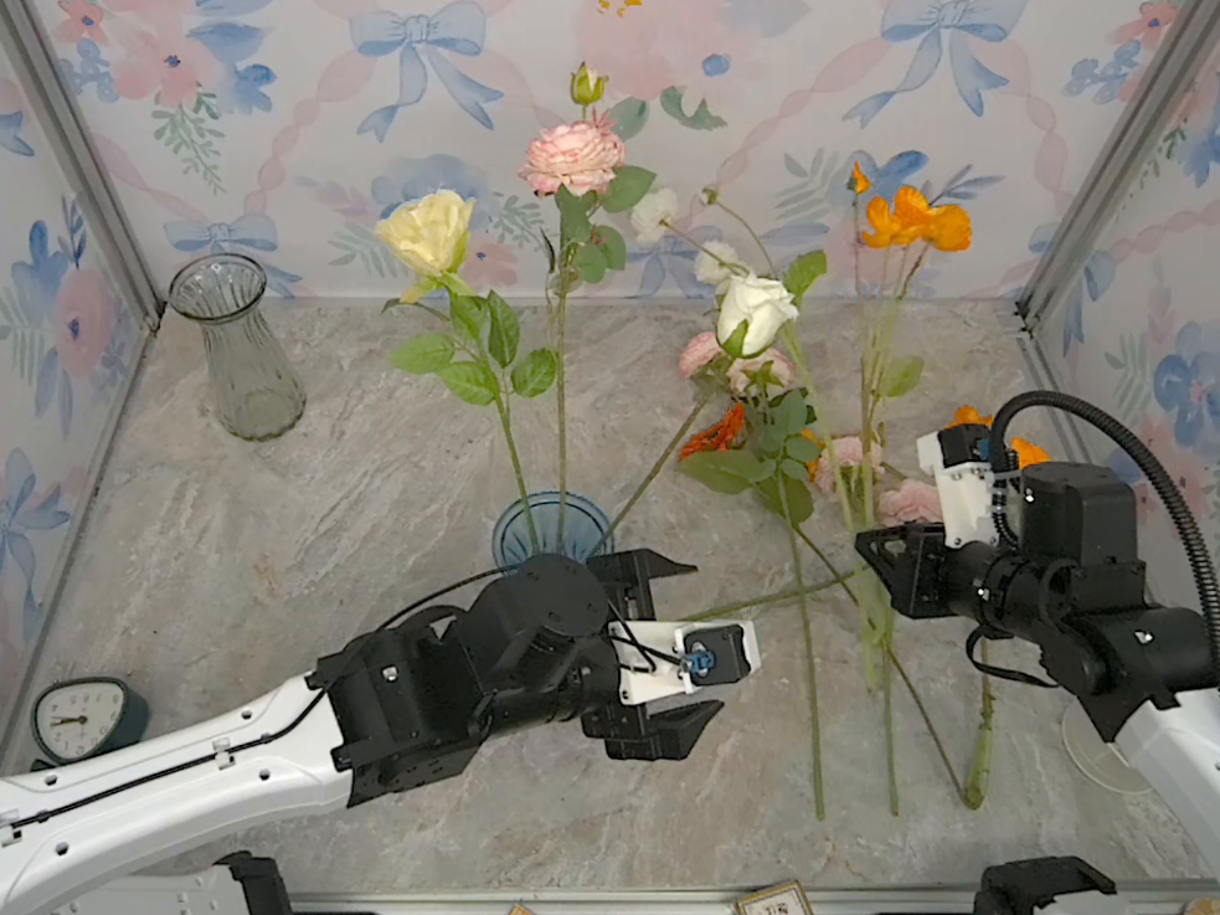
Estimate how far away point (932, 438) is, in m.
0.720
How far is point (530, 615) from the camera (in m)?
0.503
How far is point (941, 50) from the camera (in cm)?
99.8
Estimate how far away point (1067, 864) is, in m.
0.687
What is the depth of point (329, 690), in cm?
50.2
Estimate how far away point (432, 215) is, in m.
0.662
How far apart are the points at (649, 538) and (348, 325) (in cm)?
48.9
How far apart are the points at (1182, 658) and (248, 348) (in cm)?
85.3
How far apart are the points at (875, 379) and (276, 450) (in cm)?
66.5
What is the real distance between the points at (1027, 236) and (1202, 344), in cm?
27.9
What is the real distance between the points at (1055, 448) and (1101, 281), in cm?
22.6
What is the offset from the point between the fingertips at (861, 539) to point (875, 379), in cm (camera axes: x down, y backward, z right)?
-13.8, -4.4, 2.8
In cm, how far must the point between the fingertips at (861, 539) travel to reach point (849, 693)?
20.1
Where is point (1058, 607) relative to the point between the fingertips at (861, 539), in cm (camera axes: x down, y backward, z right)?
1.3, 20.4, 5.4
